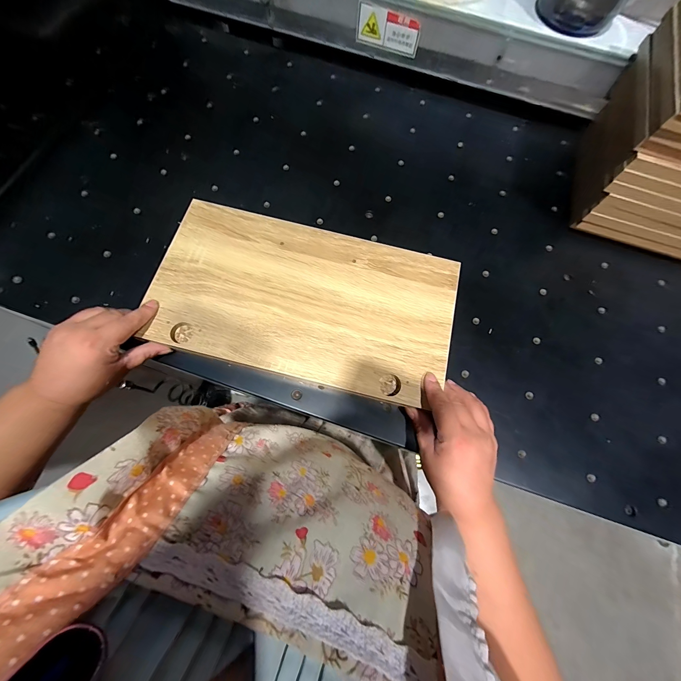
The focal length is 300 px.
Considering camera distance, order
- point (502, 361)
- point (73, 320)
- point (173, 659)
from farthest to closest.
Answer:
point (502, 361), point (73, 320), point (173, 659)

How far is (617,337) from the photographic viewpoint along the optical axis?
396mm

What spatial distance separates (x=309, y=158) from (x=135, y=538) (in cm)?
50.6

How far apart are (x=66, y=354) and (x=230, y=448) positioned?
217 mm

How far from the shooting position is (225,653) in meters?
0.13

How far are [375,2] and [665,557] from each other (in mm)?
1871

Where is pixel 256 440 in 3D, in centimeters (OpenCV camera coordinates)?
(-6.1, 7.3, 21.6)

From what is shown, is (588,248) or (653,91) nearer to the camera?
(653,91)

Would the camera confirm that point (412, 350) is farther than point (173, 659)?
Yes

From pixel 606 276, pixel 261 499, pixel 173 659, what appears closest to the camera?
pixel 173 659

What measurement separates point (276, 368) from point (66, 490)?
21.1cm

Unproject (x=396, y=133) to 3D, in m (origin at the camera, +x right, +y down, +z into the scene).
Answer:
(0.093, -0.343, 0.492)

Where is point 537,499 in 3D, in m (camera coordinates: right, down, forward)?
(0.767, 0.619, 1.159)

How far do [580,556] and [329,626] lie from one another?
1.49 m

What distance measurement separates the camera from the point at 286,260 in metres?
0.38

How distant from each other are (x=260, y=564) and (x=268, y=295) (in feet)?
0.90

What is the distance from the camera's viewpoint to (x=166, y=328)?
345 mm

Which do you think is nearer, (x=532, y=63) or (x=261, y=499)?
(x=261, y=499)

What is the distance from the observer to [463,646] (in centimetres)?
14.4

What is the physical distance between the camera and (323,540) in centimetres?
16.4

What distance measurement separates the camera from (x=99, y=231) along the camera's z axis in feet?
1.39

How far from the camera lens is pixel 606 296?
41.5 cm

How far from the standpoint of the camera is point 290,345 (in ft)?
1.13
